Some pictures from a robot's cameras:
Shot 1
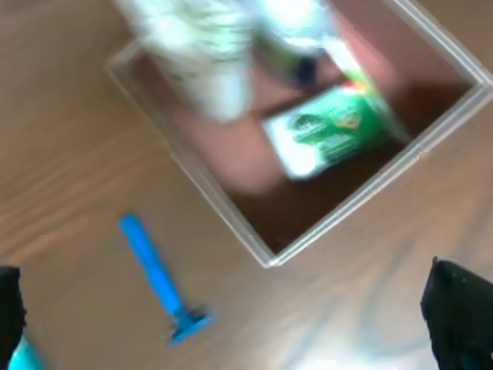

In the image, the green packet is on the right.
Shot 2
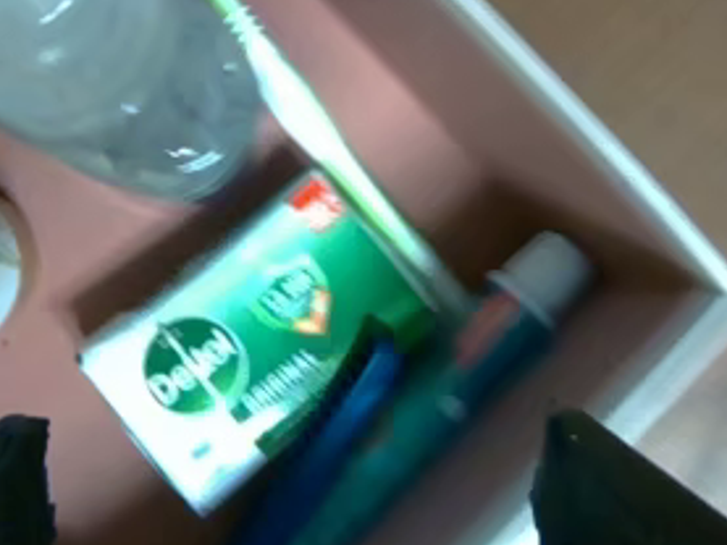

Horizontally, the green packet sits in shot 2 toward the left.
